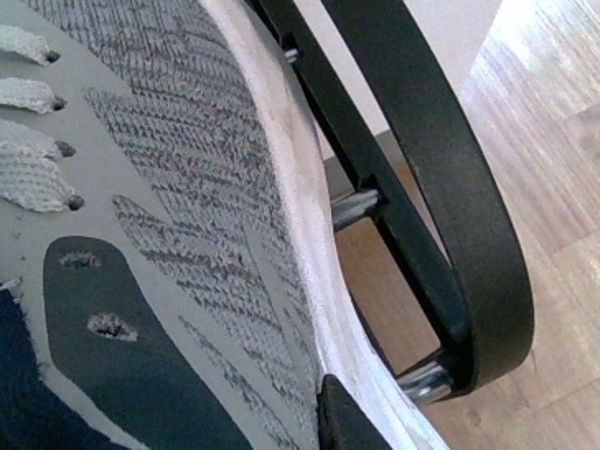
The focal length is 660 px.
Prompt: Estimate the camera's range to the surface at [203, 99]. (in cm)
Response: 11.3 centimeters.

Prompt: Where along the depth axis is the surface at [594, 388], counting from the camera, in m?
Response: 0.681 meters.

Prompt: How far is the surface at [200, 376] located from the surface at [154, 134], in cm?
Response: 4.5 centimeters.

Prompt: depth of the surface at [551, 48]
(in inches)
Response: 32.1 inches.

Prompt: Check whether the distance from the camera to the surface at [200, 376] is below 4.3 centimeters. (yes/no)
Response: No.

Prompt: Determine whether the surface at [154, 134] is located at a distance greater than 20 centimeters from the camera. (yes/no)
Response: No.

